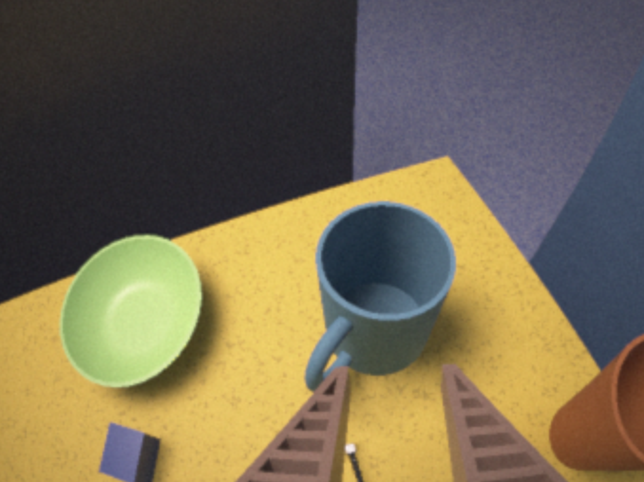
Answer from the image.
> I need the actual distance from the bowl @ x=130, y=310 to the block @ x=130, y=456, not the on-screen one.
123 millimetres.
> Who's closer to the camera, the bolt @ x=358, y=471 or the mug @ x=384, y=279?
The bolt.
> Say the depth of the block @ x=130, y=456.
219 millimetres.
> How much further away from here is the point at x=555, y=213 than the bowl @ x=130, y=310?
866 millimetres.
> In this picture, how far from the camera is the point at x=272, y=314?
303 millimetres.
